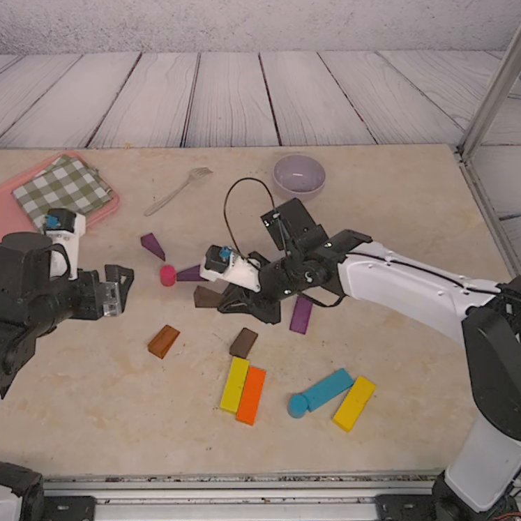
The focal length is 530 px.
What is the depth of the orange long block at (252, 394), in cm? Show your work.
Physical span ≈ 9.0 cm
Edge pixels: (245, 422), (260, 367)
Span in pixels = √((260 − 245)² + (422 − 367)²) = 57 px
Distance = focal length × physical span ÷ span in pixels = 530 × 9.0 ÷ 57 = 83.7 cm
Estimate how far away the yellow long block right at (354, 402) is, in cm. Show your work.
Physical span ≈ 9.3 cm
Edge pixels: (341, 428), (366, 376)
Span in pixels = √((366 − 341)² + (428 − 376)²) = 58 px
Distance = focal length × physical span ÷ span in pixels = 530 × 9.3 ÷ 58 = 85.0 cm
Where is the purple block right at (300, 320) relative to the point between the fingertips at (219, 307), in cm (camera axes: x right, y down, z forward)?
15.2, 4.2, 8.7
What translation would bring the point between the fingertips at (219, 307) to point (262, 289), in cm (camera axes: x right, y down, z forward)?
6.0, -4.6, -8.0
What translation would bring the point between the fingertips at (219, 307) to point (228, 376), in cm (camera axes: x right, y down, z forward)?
1.6, 11.8, 1.9
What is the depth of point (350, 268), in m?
0.634
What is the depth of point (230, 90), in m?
1.154
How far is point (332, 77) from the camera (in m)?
1.130
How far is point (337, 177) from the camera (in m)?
1.186
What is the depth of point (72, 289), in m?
0.675
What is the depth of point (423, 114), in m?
1.206
